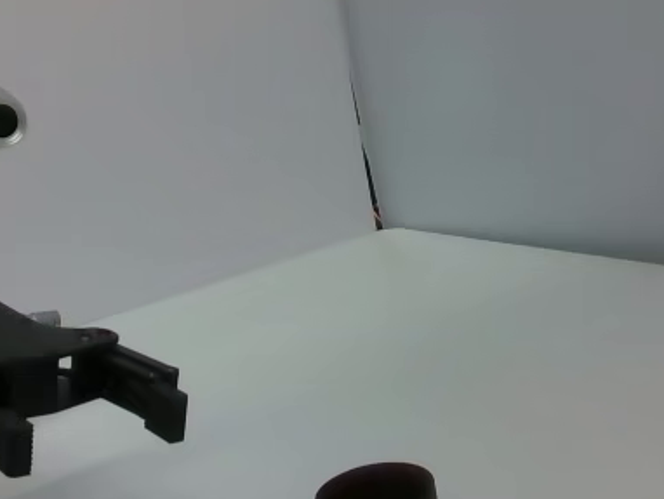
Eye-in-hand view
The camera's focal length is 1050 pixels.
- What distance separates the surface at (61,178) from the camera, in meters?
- 0.883m.
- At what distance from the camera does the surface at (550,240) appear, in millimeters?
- 859mm.
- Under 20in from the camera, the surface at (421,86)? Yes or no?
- No.
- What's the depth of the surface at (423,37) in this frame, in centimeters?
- 91.3cm.
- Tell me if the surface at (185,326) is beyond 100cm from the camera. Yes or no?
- No.
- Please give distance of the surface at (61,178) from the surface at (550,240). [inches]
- 16.0in.
